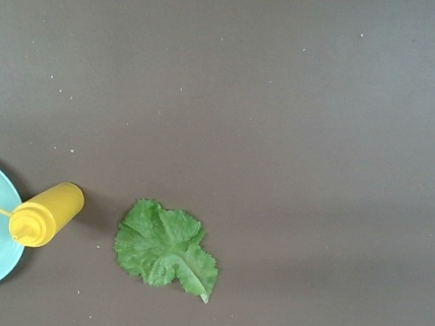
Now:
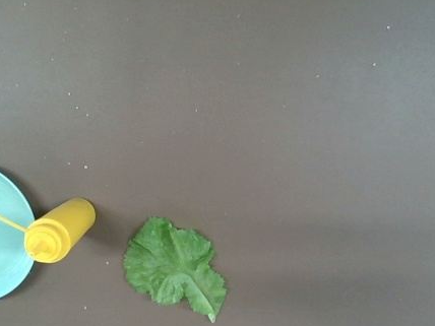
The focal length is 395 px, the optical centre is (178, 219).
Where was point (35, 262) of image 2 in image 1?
[25, 248]
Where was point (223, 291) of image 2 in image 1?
[214, 272]
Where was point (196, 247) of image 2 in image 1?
[186, 228]
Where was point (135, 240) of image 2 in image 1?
[125, 222]
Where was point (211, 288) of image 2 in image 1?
[203, 269]
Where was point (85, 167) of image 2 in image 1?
[72, 150]
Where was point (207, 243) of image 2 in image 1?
[197, 223]
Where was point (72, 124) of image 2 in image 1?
[56, 107]
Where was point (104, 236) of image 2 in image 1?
[93, 219]
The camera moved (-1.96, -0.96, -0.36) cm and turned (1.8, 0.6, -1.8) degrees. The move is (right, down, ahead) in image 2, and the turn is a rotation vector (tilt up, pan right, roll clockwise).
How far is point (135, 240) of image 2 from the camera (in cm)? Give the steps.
Match in image 1: (125, 222)
Lens distortion: small
With the camera's turn undone = (125, 222) rotated by (-1.8, -0.6, 1.8) degrees = (120, 233)
Parallax in x = 120 - 135 = -15 px
Pixels from centre = 120 - 178 = -58 px
Depth = (focal length × move right - pixels from centre × move ahead) / parallax = (395 × (-1.96) - (-58) × (-0.36)) / (-15) = (-774.2 - 20.88) / (-15) = -795.08 / (-15) = 53.0 cm
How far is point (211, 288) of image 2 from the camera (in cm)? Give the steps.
Match in image 1: (203, 269)
Lens distortion: small
With the camera's turn undone = (203, 269) rotated by (-1.8, -0.6, 1.8) degrees = (197, 282)
Parallax in x = 197 - 211 = -14 px
Pixels from centre = 197 - 178 = 19 px
Depth = (focal length × move right - pixels from centre × move ahead) / parallax = (395 × (-1.96) - 19 × (-0.36)) / (-14) = (-774.2 - (-6.84)) / (-14) = -767.36 / (-14) = 54.8 cm
